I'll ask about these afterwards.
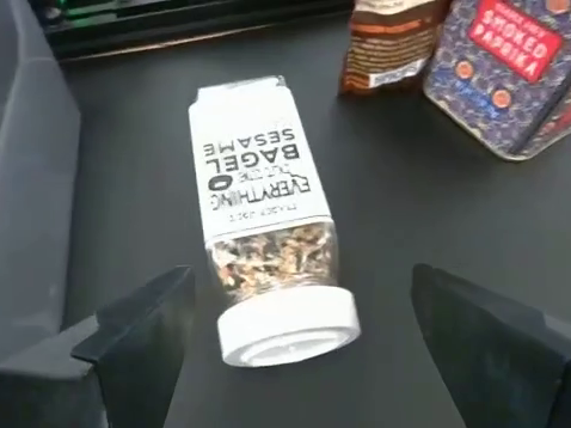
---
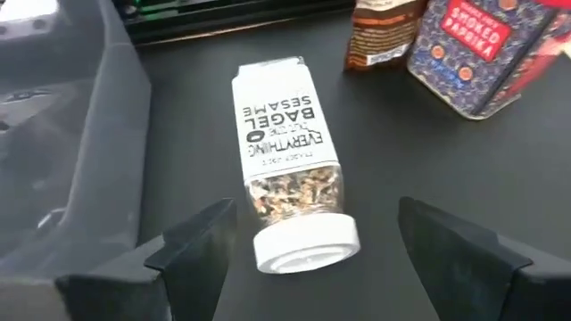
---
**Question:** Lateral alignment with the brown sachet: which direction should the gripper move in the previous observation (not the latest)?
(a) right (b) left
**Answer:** (a) right

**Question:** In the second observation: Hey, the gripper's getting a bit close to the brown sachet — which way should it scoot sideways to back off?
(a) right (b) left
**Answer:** (b) left

